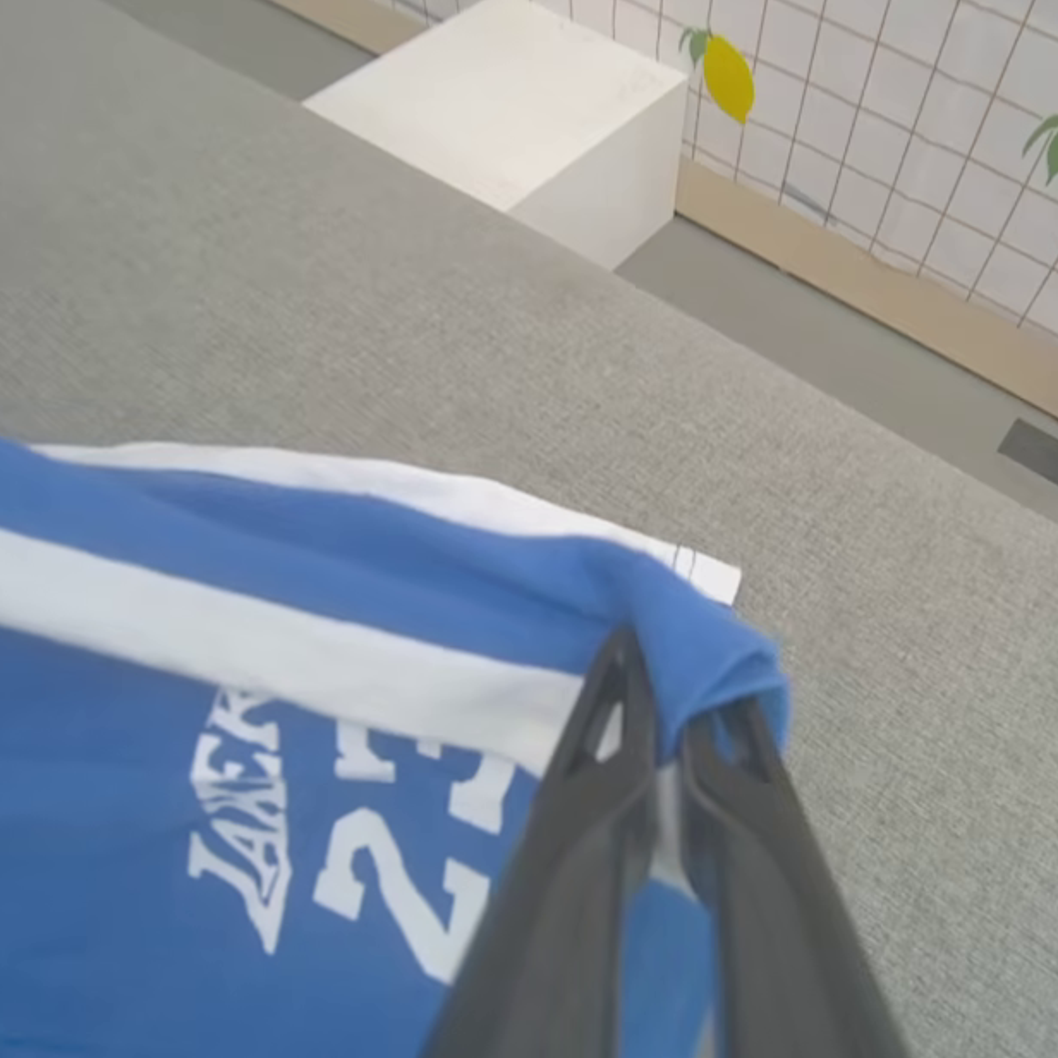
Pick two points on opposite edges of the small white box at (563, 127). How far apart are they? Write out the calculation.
Real size ≈ 27.3 cm
Opposite edges: (405, 44), (673, 186)
Size in the image = √((673 − 405)² + (186 − 44)²) = 303 px
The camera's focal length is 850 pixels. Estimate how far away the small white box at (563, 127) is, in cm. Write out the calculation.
Distance from the camera = focal length × real size ÷ size in the image = 850 × 27.3 ÷ 303 = 76.6 cm
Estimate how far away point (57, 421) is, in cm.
24.7
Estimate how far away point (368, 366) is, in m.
0.27
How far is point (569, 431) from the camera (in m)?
0.27
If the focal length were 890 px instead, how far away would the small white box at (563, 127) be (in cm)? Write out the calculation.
Distance from the camera = focal length × real size ÷ size in the image = 890 × 27.3 ÷ 303 = 80.2 cm
